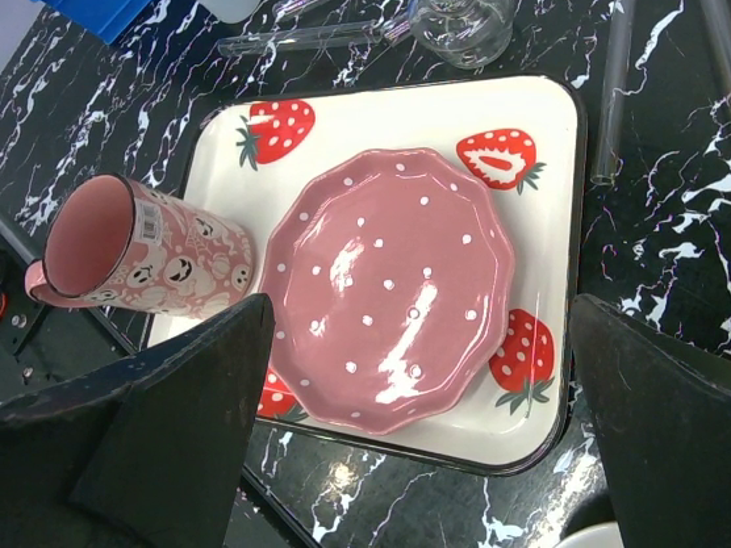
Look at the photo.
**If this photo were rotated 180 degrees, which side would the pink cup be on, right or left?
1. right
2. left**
1. right

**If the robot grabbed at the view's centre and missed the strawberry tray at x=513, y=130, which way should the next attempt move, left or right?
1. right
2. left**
1. right

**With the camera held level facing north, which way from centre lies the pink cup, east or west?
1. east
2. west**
2. west

